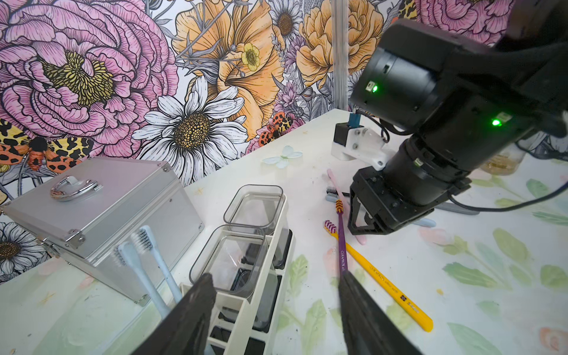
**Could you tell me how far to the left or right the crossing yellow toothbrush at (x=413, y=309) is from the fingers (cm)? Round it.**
Right: 16 centimetres

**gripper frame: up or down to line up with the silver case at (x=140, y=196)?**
Down

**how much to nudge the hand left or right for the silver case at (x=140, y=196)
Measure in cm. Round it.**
Left: 21 centimetres

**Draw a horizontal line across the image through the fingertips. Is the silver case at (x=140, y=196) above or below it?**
Above

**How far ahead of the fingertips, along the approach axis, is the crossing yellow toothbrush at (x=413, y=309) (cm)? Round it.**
8 centimetres

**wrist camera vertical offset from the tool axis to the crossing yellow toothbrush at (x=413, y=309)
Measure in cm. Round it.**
Down: 16 centimetres

